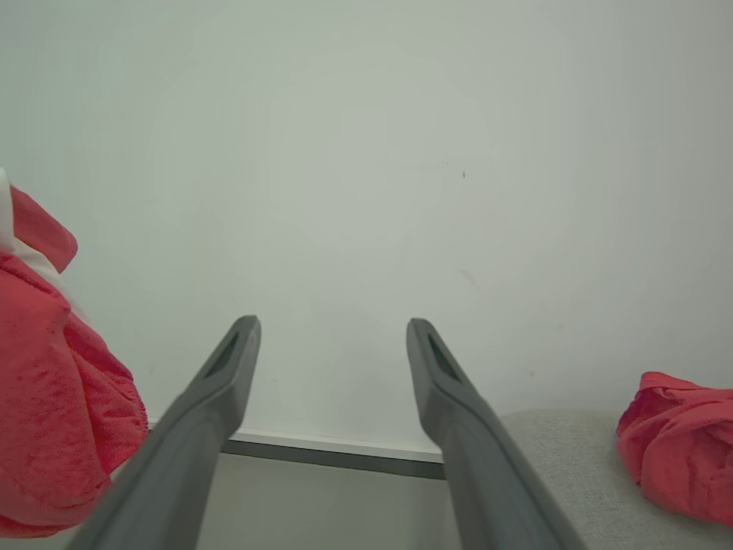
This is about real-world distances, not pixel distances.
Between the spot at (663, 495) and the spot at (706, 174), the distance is 50 centimetres.
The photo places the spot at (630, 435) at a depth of 32 centimetres.
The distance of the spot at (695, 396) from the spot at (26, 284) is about 49 centimetres.
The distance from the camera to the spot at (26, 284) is 20 centimetres.
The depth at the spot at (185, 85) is 61 centimetres.
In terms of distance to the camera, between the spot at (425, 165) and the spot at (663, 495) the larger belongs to the spot at (425, 165).
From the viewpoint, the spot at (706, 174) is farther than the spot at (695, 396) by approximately 26 centimetres.
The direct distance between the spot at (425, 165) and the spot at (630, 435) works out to 44 centimetres.
